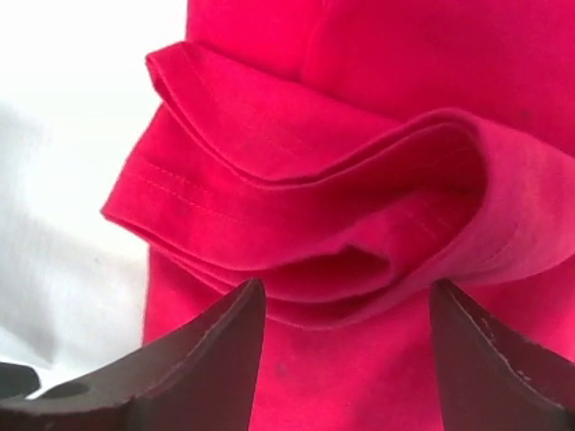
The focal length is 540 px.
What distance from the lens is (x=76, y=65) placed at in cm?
24.9

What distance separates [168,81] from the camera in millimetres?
212

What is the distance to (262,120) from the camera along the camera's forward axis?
8.37 inches

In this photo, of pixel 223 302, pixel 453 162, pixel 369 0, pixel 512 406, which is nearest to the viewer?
pixel 512 406

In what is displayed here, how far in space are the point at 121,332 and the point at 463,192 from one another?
0.169 m

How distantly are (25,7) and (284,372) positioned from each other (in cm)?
19.5

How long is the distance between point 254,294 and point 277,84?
104 mm

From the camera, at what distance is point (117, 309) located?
25.8cm

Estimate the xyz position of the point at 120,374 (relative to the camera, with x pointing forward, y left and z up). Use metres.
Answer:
(0.087, 0.026, -0.025)

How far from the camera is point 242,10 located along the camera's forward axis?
22.0cm

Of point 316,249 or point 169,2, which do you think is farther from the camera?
point 169,2

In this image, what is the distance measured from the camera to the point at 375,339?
210mm

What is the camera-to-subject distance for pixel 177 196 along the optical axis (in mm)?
217

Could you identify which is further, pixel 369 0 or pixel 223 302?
pixel 369 0

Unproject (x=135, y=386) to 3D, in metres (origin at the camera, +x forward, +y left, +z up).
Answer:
(0.080, 0.022, -0.024)

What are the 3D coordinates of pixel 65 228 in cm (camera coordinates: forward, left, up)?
(26.1, 10.1, -0.6)

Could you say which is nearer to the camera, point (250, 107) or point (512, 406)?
point (512, 406)

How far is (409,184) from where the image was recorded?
0.608 feet

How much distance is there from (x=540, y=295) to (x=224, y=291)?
0.389ft

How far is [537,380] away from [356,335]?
137mm

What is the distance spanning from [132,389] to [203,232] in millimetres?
133

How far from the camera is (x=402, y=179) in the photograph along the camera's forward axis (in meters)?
0.184

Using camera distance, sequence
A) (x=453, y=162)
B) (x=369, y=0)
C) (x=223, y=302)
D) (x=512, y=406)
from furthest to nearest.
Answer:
(x=369, y=0), (x=453, y=162), (x=223, y=302), (x=512, y=406)
